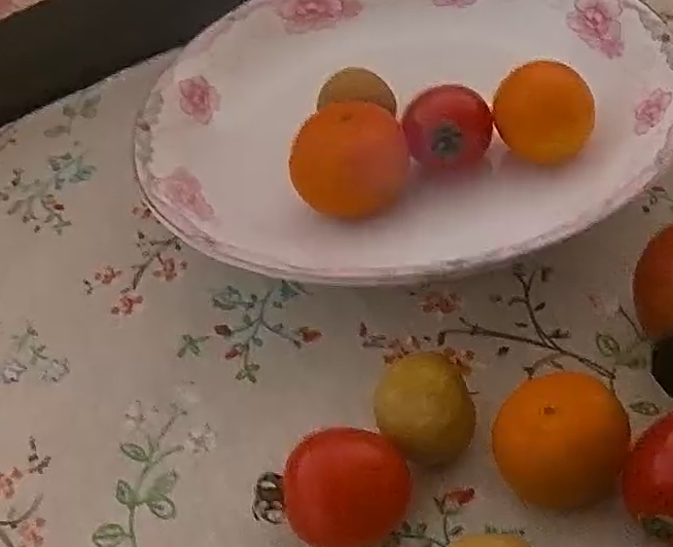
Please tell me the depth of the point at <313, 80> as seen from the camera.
roughly 29.3 cm
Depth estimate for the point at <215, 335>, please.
roughly 22.7 cm
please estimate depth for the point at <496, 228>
roughly 22.5 cm
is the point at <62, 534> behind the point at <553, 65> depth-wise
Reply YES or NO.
NO
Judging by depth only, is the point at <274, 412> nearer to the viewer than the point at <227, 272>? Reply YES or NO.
YES
